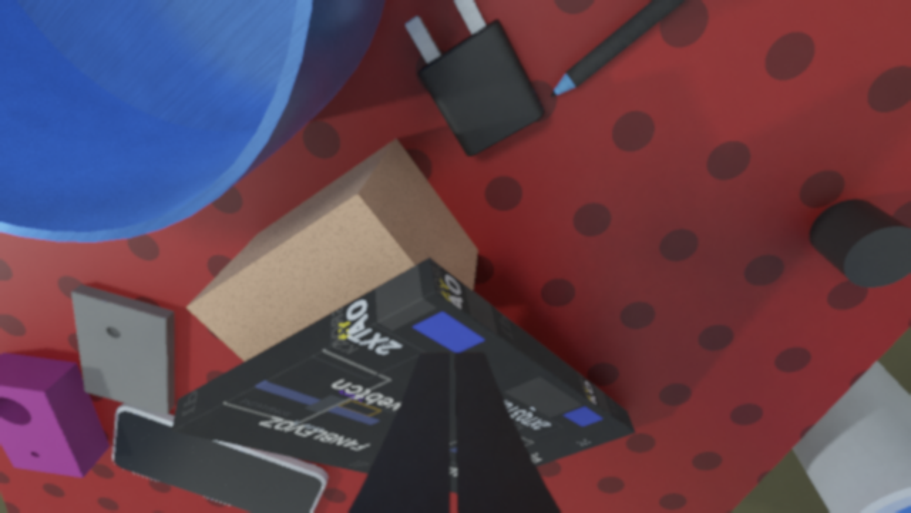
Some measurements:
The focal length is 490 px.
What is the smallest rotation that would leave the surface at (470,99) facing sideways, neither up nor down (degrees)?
90 deg
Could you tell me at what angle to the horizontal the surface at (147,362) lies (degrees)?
0 deg
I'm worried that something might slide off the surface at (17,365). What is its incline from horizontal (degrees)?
90 deg
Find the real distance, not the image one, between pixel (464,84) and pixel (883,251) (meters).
0.193 metres
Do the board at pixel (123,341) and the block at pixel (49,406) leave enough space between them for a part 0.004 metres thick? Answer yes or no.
yes
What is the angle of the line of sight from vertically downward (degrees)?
30 deg
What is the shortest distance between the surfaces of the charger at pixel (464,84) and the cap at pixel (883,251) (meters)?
0.144 metres
